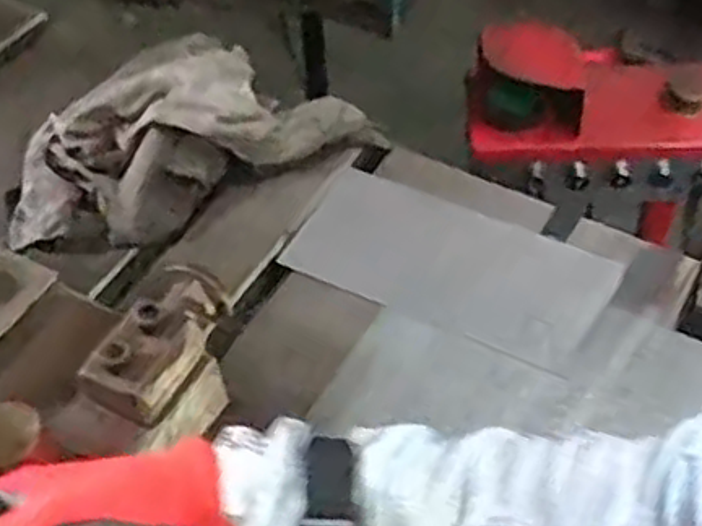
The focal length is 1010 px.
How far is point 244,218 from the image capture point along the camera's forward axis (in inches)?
34.04

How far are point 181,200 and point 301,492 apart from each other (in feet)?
1.61

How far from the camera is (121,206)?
33.45 inches

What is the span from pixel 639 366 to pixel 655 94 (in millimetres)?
615

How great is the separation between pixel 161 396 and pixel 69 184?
13.48 inches

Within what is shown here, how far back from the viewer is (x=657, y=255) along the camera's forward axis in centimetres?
82.6

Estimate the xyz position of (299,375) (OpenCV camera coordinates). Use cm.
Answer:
(-3.8, 8.6, 77.2)

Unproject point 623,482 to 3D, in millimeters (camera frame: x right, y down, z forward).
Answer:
(109, 88, 396)

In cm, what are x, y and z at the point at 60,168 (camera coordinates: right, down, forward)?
(-24.1, -7.9, 86.9)

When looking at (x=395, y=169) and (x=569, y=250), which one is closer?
(x=569, y=250)

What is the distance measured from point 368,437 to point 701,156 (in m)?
0.96

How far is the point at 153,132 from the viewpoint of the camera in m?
0.85

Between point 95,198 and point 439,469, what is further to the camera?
point 95,198

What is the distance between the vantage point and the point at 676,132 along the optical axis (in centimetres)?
123.9

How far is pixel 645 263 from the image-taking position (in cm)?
82.0

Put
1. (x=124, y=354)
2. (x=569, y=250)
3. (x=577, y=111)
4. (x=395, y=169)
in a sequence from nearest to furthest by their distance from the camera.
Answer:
(x=124, y=354)
(x=569, y=250)
(x=395, y=169)
(x=577, y=111)

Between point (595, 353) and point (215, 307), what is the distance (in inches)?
11.99

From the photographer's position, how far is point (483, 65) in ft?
3.97

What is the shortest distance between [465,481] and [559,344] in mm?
373

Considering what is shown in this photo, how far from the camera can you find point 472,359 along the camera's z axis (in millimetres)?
760

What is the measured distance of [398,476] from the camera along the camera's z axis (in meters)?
0.41

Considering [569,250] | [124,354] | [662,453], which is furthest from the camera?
[569,250]

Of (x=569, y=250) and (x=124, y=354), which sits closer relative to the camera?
(x=124, y=354)
